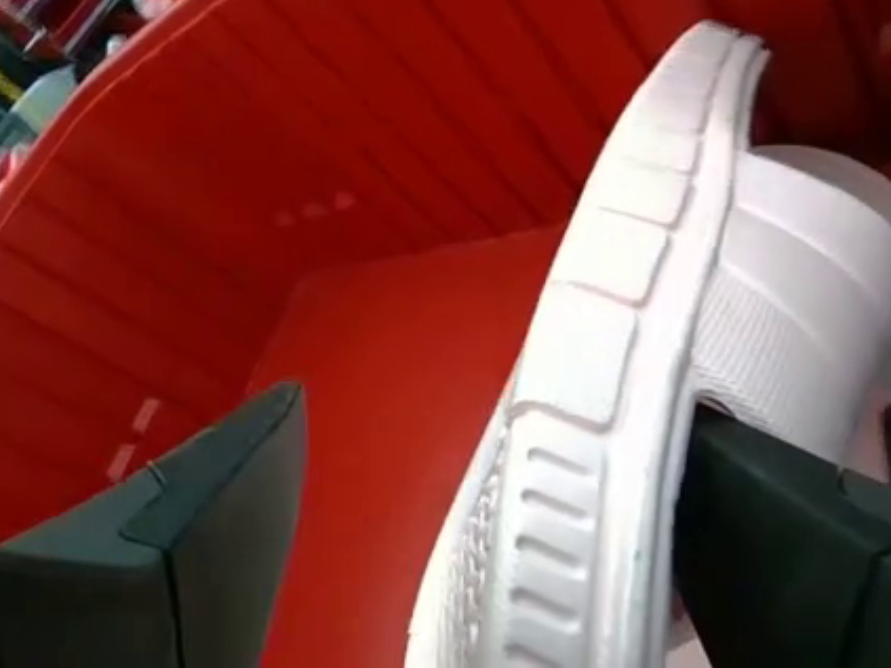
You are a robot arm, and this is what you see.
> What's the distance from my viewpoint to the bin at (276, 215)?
The bin at (276, 215) sits 451 mm from the camera.
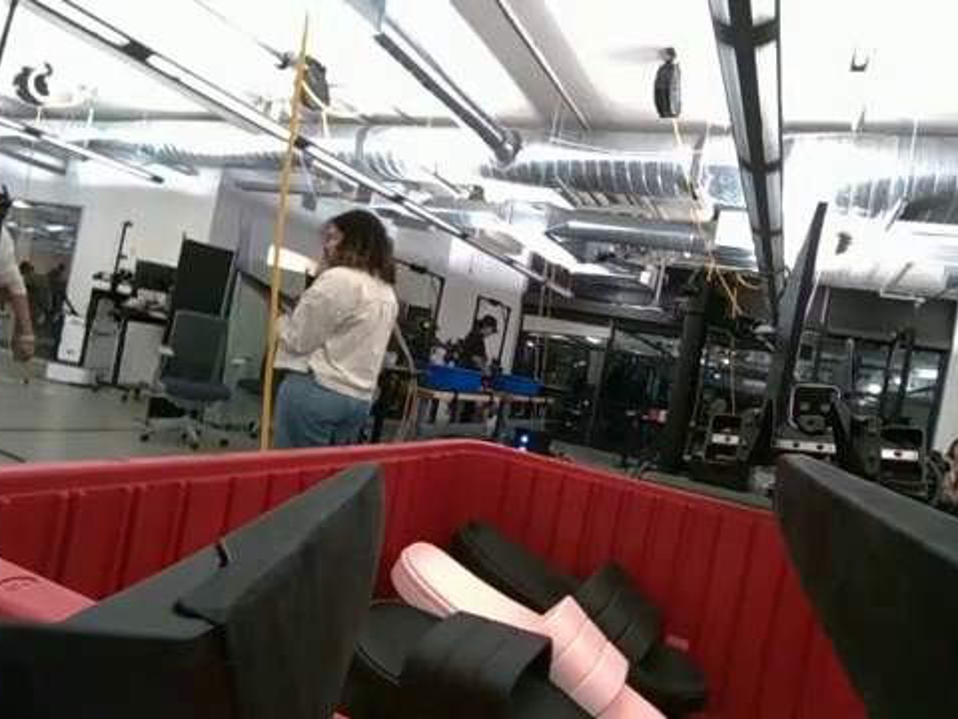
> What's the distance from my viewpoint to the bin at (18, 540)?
The bin at (18, 540) sits 281 mm from the camera.
